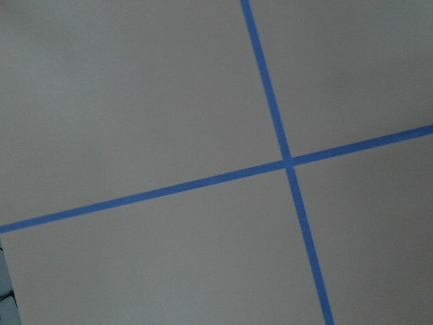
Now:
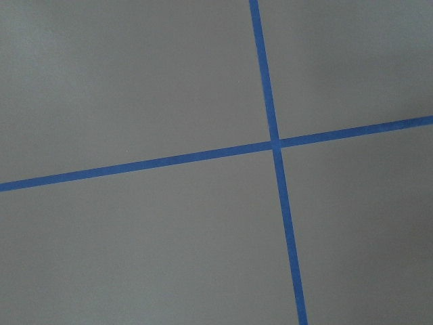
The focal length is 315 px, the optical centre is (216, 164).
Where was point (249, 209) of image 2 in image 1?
[267, 228]
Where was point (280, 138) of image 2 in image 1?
[292, 156]
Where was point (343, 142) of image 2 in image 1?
[358, 155]
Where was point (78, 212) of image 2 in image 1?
[106, 240]
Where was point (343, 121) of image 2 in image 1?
[356, 134]
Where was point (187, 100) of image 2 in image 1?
[198, 126]
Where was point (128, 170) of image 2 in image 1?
[148, 198]
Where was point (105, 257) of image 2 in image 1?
[134, 281]
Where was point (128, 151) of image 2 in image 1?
[146, 180]
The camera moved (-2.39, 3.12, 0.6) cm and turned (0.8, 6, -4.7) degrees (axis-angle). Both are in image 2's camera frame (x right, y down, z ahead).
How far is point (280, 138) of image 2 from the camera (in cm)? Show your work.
Same point in image 1: (292, 156)
Lens distortion: small
With the camera's turn undone = (292, 156) rotated by (-0.8, -6, 4.7) degrees = (258, 165)
Shift in y = 165 - 138 = 27 px
Pixels from centre = 165 - 164 = 1 px
Depth = (focal length * move down - pixels from centre * move ahead) / shift = (315 * 3.12 - 1 * 0.6) / 27 = (982.8 - 0.6) / 27 = 982.2 / 27 = 36.4 cm
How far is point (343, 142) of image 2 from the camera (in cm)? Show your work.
Same point in image 1: (358, 155)
Lens distortion: small
With the camera's turn undone = (358, 155) rotated by (-0.8, -6, 4.7) degrees = (320, 170)
Shift in y = 170 - 142 = 28 px
Pixels from centre = 170 - 164 = 6 px
Depth = (focal length * move down - pixels from centre * move ahead) / shift = (315 * 3.12 - 6 * 0.6) / 28 = (982.8 - 3.6) / 28 = 979.2 / 28 = 35.0 cm
